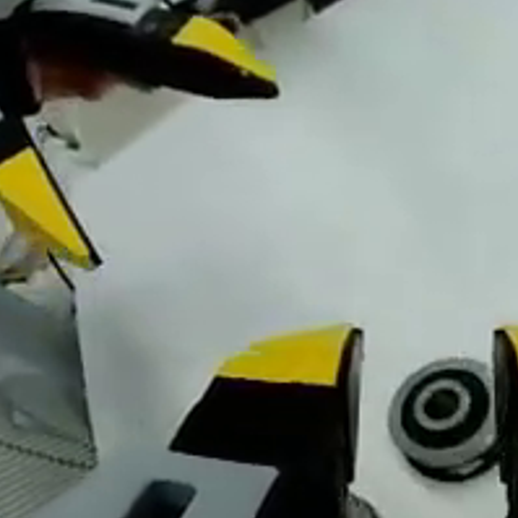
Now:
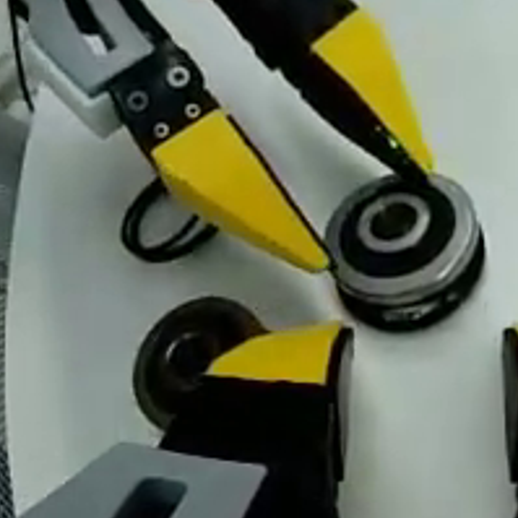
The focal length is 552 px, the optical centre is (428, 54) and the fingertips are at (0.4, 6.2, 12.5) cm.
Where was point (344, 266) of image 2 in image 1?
[405, 438]
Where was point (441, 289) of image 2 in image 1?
[484, 451]
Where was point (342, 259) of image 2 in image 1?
[402, 432]
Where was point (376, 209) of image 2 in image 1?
[426, 395]
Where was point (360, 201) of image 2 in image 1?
[412, 388]
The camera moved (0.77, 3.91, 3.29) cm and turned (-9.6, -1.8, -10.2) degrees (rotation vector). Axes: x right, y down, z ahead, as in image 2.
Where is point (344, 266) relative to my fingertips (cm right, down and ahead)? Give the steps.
Match in image 1: (405, 438)
Lens distortion: too large to triangulate
Depth by eye ≈ 13.2 cm
Right of the camera ≈ -2.1 cm
Down from the camera ≈ 5.4 cm
Offset = (right, down, depth) − fingertips = (-2.1, 5.4, 13.2) − (0.4, 6.2, 12.5) = (-2.5, -0.8, 0.7) cm
Between the fingers? maybe
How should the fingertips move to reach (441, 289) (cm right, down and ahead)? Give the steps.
Match in image 1: (484, 451)
Lens distortion: too large to triangulate
Depth by eye ≈ 12.6 cm
Right of the camera ≈ 0.3 cm
Down from the camera ≈ 5.7 cm
Offset = (right, down, depth) − fingertips = (0.3, 5.7, 12.6) − (0.4, 6.2, 12.5) = (-0.1, -0.5, 0.1) cm
Between the fingers? yes
